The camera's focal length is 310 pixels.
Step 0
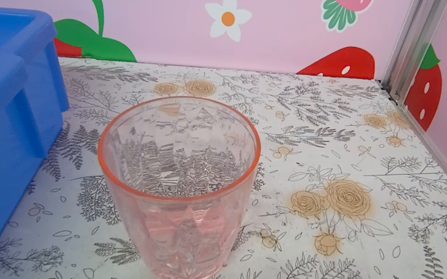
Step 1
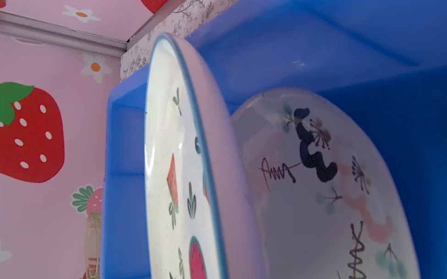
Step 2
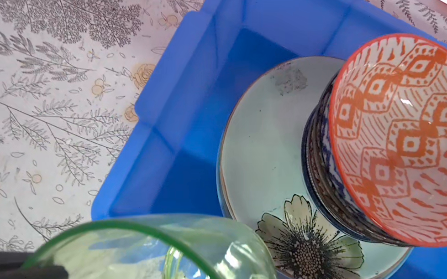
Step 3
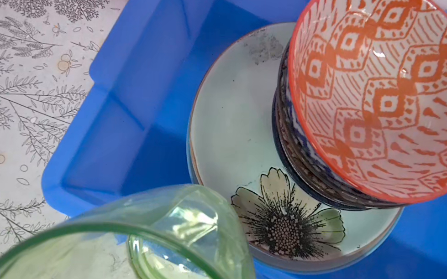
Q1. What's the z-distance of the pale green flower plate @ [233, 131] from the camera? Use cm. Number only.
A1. 26.6

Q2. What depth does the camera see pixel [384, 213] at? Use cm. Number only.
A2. 24.6

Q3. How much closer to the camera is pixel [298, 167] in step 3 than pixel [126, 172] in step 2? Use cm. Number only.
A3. 3.7

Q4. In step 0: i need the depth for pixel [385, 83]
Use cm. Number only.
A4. 48.5

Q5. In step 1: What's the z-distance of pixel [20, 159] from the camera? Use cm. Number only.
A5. 65.4

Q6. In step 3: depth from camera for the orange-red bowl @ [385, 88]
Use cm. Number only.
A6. 20.0

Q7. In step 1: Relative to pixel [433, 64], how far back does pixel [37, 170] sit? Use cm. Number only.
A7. 53.1

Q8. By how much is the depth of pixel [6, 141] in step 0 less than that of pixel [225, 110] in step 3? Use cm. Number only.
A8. 5.0

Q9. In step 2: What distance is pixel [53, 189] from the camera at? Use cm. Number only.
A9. 31.4

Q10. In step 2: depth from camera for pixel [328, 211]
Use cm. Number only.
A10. 20.6

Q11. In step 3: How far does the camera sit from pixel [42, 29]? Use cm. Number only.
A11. 33.2

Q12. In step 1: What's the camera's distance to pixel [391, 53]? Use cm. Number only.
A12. 13.3

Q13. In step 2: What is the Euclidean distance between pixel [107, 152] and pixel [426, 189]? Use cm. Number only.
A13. 28.3

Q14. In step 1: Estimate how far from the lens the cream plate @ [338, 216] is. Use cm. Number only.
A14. 16.9

